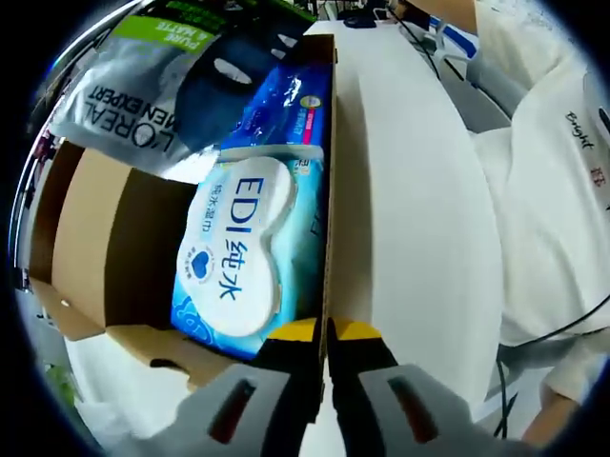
distance camera point (311, 212)
(A) 120 mm
(B) 32 mm
(C) 62 mm
A
farther from camera: point (383, 253) than point (340, 333)?
(A) No
(B) Yes
B
Taking point (316, 237) as the closer one, how much farther is point (368, 264)?
(A) 281 mm
(B) 139 mm
(C) 69 mm
(D) 34 mm
D
When you look at this picture and think about how far things are from the camera, which would you say is nearer, point (414, 240) or point (314, 148)?
(A) point (414, 240)
(B) point (314, 148)
B
